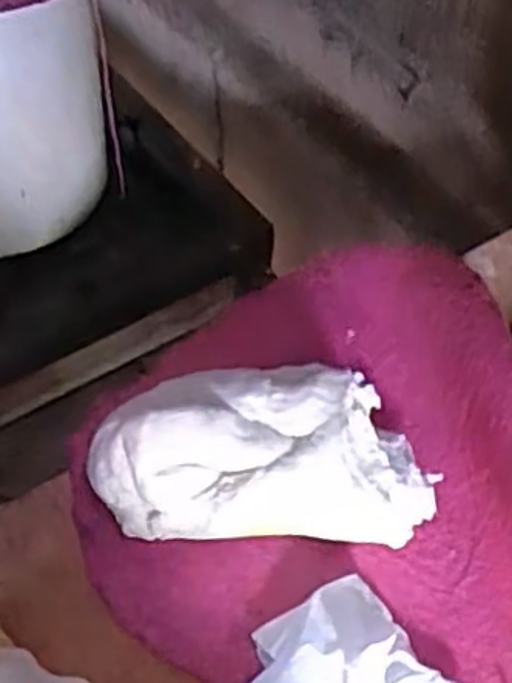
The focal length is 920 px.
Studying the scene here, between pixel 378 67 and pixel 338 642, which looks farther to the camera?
pixel 378 67

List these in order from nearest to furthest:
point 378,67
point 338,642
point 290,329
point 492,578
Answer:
1. point 338,642
2. point 492,578
3. point 290,329
4. point 378,67

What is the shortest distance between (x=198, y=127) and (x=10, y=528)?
2.608 ft

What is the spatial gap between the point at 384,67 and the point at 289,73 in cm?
10.7

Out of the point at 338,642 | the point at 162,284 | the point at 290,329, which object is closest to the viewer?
the point at 338,642

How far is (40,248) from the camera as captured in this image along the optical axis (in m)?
0.780

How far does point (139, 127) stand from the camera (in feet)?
2.959

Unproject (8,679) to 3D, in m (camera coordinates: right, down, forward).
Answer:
(-0.123, 0.167, 0.438)

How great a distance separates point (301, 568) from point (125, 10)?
879 mm

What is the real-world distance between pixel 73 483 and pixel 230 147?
0.721m

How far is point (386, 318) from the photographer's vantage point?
62.7 centimetres

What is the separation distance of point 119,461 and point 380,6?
757 mm

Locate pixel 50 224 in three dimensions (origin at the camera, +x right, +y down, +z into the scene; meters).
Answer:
(-0.164, -0.091, 0.751)

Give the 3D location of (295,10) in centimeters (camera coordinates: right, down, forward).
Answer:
(4.6, -38.2, 112.8)

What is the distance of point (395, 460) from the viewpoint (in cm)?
52.5

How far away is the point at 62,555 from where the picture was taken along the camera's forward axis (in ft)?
1.736

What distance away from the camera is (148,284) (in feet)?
2.462

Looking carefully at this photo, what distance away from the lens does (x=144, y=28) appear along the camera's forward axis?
1.178m

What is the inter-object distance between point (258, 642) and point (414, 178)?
649mm

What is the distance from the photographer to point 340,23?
106.1 cm

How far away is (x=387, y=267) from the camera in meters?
0.636

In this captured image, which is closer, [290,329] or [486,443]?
[486,443]

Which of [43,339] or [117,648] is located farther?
[43,339]
